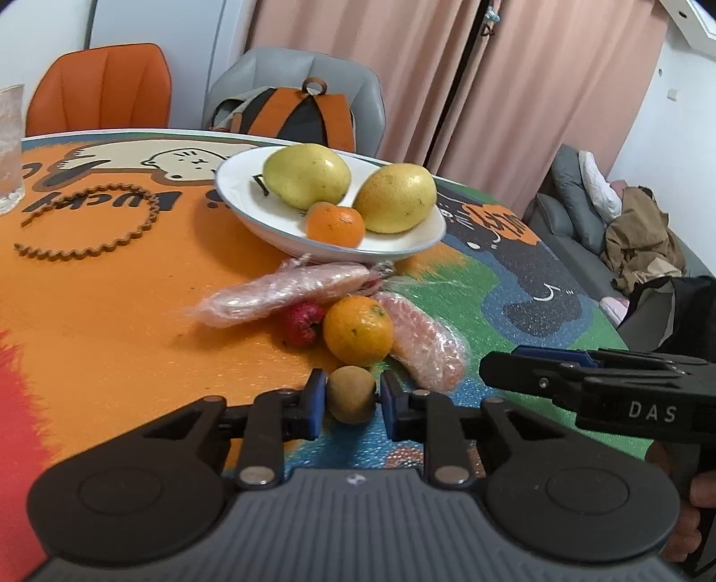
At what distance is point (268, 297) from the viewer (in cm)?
16.9

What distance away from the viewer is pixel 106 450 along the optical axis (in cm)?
5.4

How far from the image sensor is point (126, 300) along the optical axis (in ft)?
0.569

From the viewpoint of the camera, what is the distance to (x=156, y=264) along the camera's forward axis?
0.205m

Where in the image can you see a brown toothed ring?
(85,233)

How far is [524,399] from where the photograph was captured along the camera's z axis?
8.10 inches

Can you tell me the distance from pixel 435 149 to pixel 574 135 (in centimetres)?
107.0

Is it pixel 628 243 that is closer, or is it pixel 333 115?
pixel 333 115

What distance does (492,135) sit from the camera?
152.8 cm

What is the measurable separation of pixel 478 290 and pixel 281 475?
27.2cm

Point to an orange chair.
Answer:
[101,90]

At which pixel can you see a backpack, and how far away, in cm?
(304, 112), 69.3 cm

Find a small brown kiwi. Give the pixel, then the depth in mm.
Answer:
(351, 394), 139 mm

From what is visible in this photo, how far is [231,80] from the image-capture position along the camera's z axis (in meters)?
0.681

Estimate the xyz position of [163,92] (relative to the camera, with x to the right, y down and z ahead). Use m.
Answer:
(-0.552, -0.596, 0.710)

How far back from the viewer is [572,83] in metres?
1.327

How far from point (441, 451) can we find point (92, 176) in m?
0.413

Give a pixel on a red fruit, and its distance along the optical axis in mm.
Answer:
(303, 323), 177 mm

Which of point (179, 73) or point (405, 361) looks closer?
point (405, 361)

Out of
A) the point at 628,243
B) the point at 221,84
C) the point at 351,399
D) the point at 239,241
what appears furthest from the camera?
the point at 628,243

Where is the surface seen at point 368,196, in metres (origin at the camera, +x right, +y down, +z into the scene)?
(0.012, -0.088, 0.279)

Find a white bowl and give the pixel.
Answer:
[403,251]

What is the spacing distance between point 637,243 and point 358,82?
5.961 feet
